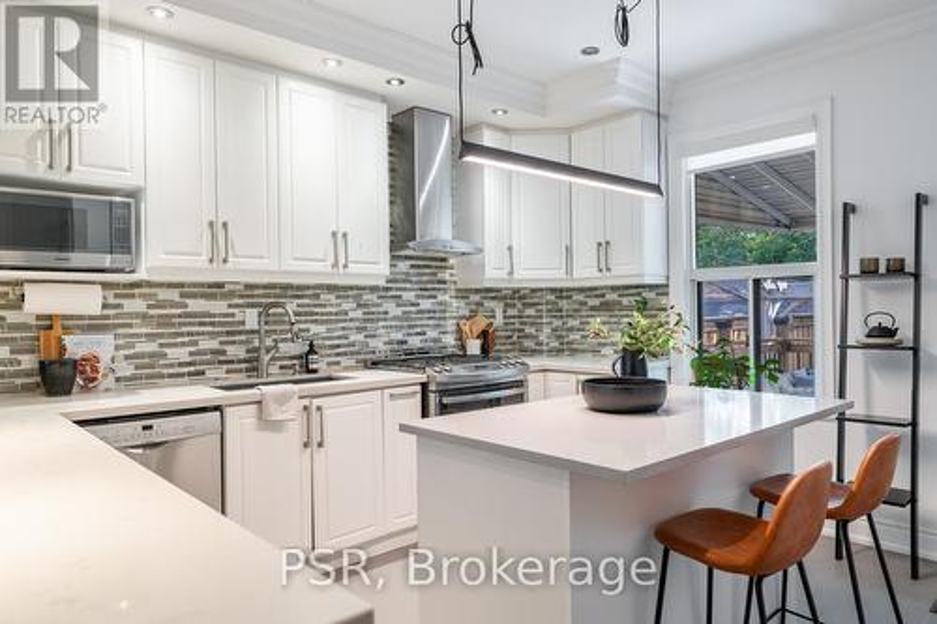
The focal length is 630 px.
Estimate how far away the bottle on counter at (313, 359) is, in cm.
372.8
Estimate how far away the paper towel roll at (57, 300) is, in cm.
283.0
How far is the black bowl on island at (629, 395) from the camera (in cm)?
231.8
